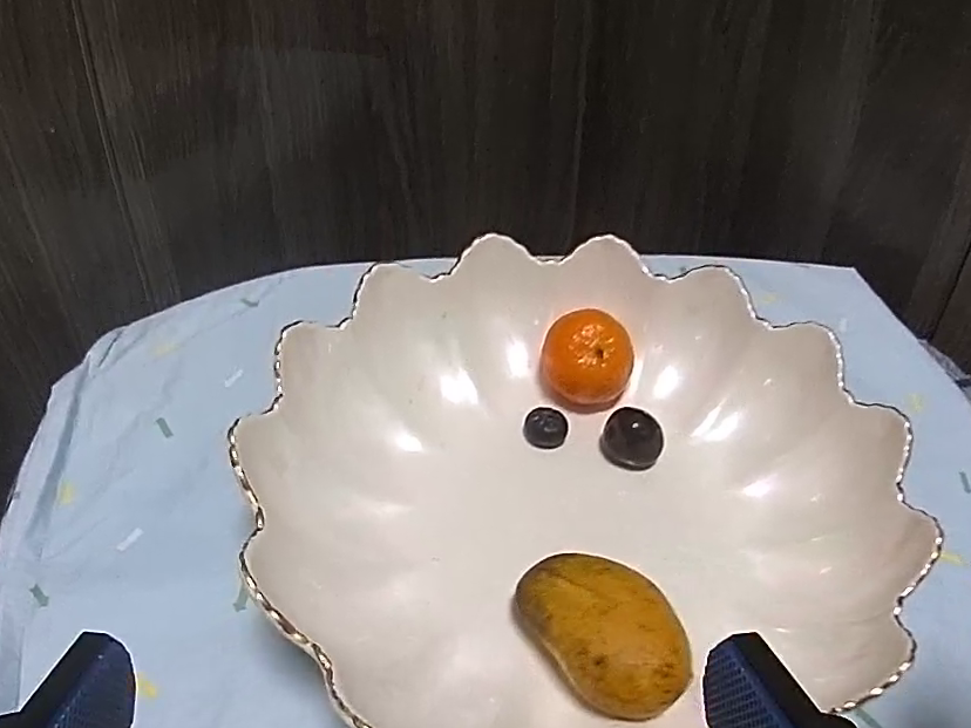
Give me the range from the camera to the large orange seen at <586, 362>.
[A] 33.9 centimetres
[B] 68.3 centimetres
[A]
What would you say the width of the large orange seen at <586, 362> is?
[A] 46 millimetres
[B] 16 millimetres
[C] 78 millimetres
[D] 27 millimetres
[A]
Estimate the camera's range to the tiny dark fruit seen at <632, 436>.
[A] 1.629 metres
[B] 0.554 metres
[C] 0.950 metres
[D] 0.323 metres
[D]
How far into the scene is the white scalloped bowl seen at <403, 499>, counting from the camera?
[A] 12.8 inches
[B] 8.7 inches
[A]
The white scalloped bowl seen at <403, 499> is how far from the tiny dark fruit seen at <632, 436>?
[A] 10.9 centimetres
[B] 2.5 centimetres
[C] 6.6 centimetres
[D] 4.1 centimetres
[A]
